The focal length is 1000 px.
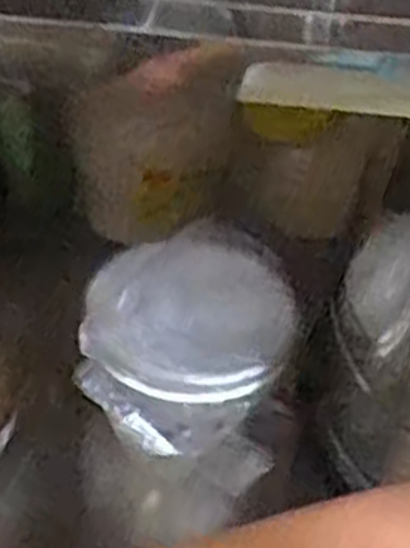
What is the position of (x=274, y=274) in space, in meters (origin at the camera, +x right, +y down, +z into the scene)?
(0.051, 0.001, 0.733)

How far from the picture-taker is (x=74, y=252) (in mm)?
898

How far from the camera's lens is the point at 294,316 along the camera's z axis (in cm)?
70.4

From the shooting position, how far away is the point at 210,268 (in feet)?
2.379

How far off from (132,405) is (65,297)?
22.6 centimetres

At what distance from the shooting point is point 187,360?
65.6cm

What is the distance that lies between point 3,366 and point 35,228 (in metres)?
0.209

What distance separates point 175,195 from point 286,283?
0.152 m

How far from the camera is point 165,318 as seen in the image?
2.180 feet

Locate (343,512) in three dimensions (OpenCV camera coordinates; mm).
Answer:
(53, 91, 377)

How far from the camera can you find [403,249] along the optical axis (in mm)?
767

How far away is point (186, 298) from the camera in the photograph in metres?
0.702

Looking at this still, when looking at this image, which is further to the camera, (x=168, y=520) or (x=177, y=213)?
(x=177, y=213)

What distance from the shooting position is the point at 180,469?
2.280 ft

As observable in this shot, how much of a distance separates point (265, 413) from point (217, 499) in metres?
0.069

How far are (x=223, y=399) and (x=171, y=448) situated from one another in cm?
5.6

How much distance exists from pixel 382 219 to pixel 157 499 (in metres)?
0.265

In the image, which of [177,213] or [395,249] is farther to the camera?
[177,213]

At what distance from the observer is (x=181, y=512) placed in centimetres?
71.1

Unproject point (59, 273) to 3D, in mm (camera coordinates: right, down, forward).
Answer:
(-132, 0, 896)
